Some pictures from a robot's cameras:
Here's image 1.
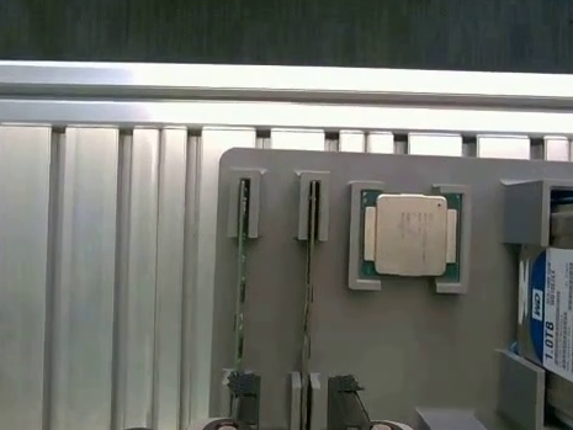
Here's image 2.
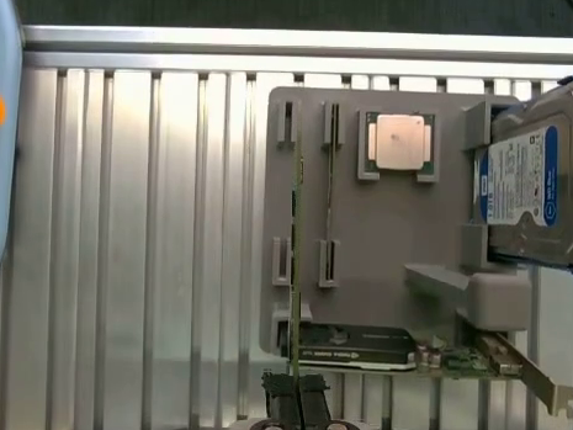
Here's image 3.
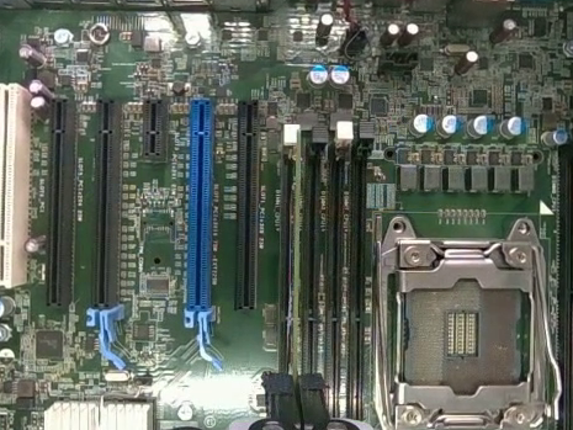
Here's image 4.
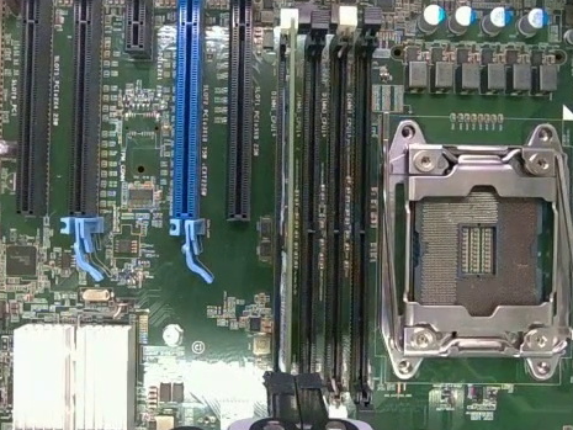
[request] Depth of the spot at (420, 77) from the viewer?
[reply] about 19.3 cm
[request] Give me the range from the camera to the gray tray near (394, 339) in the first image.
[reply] about 27.2 cm
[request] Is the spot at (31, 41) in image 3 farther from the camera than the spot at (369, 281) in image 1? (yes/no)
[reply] no
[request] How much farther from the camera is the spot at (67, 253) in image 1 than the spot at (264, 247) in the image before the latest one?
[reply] 6.0 cm
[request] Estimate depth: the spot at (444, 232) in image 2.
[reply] about 39.8 cm
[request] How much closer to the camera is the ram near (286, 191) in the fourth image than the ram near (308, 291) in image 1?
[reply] 7.5 cm
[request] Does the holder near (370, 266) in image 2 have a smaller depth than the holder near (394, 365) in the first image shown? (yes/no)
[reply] no
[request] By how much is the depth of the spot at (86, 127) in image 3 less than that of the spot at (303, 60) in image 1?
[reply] 91.2 cm
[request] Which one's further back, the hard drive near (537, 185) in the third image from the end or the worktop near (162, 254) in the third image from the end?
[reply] the worktop
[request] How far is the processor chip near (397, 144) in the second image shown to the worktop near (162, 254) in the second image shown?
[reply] about 20.9 cm
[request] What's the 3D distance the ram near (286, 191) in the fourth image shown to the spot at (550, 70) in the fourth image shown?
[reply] about 11.6 cm
